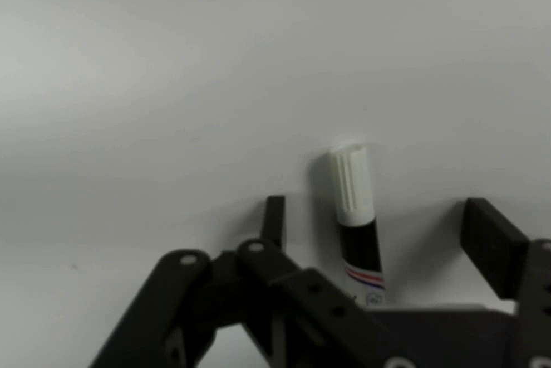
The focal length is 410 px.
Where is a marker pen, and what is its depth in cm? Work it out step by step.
Location: (363, 277)
Endpoints: (339, 228), (375, 223)
Apparent span = sqrt((375 - 339)^2 + (228 - 223)^2) = 36 px
Actual span ≈ 1.4 cm
Depth = focal length * actual span / apparent span = 410 * 1.4 / 36 = 15.9 cm
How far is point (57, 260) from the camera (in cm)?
17.7
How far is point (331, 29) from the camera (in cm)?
14.6
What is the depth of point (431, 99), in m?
0.153
